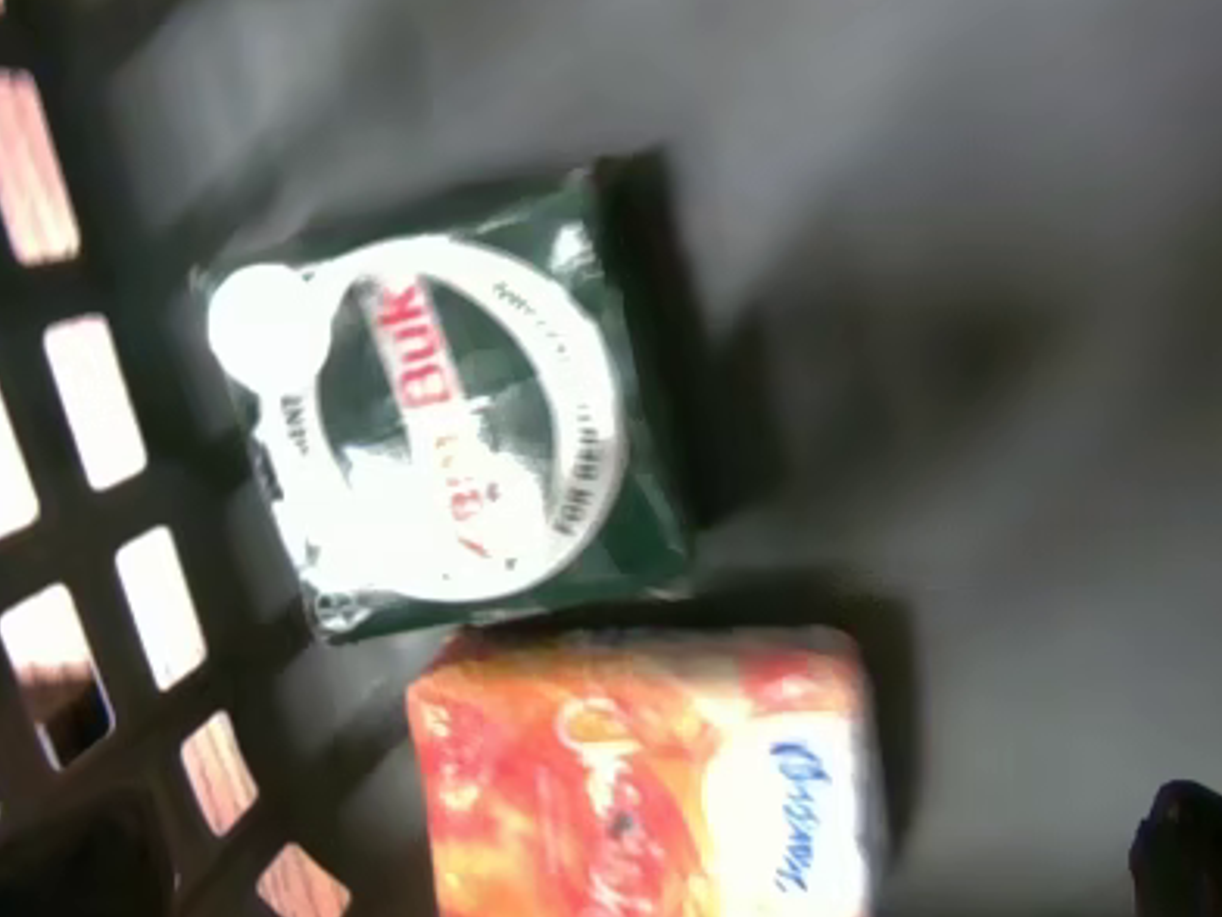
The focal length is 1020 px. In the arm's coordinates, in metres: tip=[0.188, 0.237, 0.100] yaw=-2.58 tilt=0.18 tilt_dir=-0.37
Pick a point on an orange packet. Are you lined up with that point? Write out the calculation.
Orange packet: pixel (649, 793)
Where the gripper would land: (680, 576)
Gap right in the picture ≈ -0.003 m
Gap up in the picture ≈ -0.036 m
Picture right, in the arm's axes = (cos(yaw), sin(yaw)) = (cos(-2.58), sin(-2.58)) = (-0.846, -0.533)
Picture up, in the arm's axes = (-sin(yaw), cos(yaw)) = (0.533, -0.846)
Move = gap right · picture right + gap up · picture up = -0.003 · (-0.846, -0.533) + (-0.036) · (0.533, -0.846) = (-0.017, 0.032) m
New position = tip + move = (0.188, 0.237) + (-0.017, 0.032) = (0.171, 0.269) m
Distance to move = √((-0.017)² + 0.032²) = 0.036 m
Lined up (within 0.02 m)? 0.036 ≥ 0.02, so no
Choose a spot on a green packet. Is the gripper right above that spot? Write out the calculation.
Green packet: pixel (469, 397)
Where the gripper would land: (680, 576)
Gap right in the picture ≈ -0.032 m
Gap up in the picture ≈ 0.027 m
Picture right, in the arm's axes = (cos(yaw), sin(yaw)) = (cos(-2.58), sin(-2.58)) = (-0.846, -0.533)
Picture up, in the arm's axes = (-sin(yaw), cos(yaw)) = (0.533, -0.846)
Move = gap right · picture right + gap up · picture up = -0.032 · (-0.846, -0.533) + 0.027 · (0.533, -0.846) = (0.041, -0.006) m
New position = tip + move = (0.188, 0.237) + (0.041, -0.006) = (0.229, 0.231) m
Distance to move = √(0.041² + (-0.006)²) = 0.041 m
Lined up (within 0.02 m)? 0.041 ≥ 0.02, so no
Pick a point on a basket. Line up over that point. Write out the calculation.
Basket: pixel (1195, 297)
Where the gripper would land: (680, 576)
Gap right in the picture ≈ 0.076 m
Gap up in the picture ≈ 0.043 m
Picture right, in the arm's axes = (cos(yaw), sin(yaw)) = (cos(-2.58), sin(-2.58)) = (-0.846, -0.533)
Picture up, in the arm's axes = (-sin(yaw), cos(yaw)) = (0.533, -0.846)
Move = gap right · picture right + gap up · picture up = 0.076 · (-0.846, -0.533) + 0.043 · (0.533, -0.846) = (-0.041, -0.077) m
New position = tip + move = (0.188, 0.237) + (-0.041, -0.077) = (0.147, 0.160) m
Distance to move = √((-0.041)² + (-0.077)²) = 0.087 m
Lined up before the move (within 0.02 m)? 0.087 ≥ 0.02, so no
